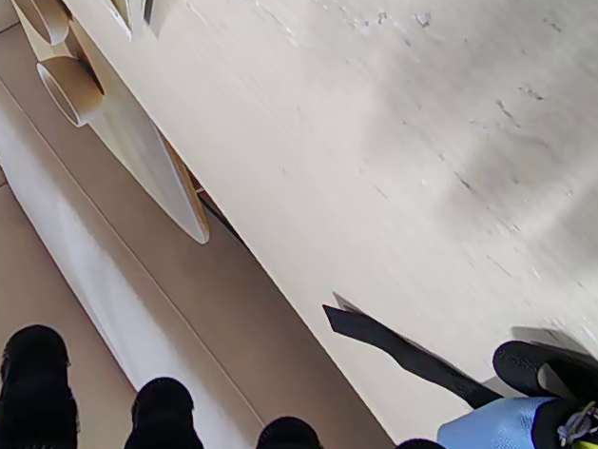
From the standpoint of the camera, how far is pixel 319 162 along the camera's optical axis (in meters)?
0.300

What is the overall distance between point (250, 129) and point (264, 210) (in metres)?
0.084

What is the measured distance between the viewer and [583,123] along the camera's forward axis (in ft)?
0.511

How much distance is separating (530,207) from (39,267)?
51.3 centimetres

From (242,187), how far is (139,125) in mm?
209

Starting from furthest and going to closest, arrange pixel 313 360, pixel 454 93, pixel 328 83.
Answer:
pixel 313 360 > pixel 328 83 > pixel 454 93

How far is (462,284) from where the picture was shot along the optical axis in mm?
252

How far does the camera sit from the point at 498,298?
235 mm

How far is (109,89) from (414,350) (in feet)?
1.486

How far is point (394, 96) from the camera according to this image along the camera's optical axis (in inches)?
8.42

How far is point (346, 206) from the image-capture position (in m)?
0.304

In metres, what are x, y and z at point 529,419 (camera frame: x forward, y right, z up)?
(0.214, 0.082, -0.071)

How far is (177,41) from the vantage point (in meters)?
0.372

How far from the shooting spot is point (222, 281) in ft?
1.754

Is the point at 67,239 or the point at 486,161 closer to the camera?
the point at 486,161

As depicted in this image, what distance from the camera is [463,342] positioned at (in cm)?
28.0

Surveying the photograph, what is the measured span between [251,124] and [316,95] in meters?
0.092

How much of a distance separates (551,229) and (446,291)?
8.4cm

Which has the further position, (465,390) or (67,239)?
(67,239)

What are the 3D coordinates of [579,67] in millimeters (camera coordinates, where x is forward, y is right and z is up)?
(147, 70, 40)

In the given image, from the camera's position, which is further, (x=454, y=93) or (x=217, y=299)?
(x=217, y=299)

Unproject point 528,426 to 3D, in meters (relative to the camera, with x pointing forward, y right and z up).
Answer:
(0.212, 0.081, -0.073)

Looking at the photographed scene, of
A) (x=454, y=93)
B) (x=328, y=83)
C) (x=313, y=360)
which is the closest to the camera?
(x=454, y=93)
